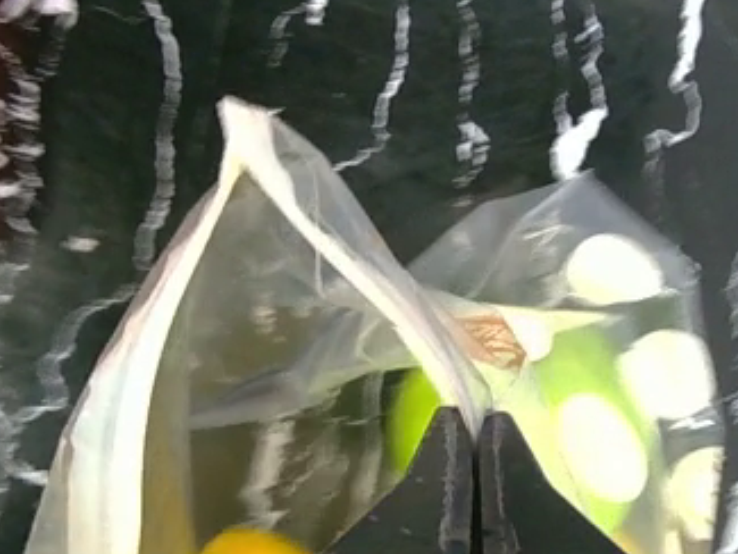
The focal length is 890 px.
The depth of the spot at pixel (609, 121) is 0.318 m.
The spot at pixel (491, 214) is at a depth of 0.315 m.
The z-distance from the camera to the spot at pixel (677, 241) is 0.326 m.
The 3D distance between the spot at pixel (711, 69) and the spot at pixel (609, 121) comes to 0.046 m.
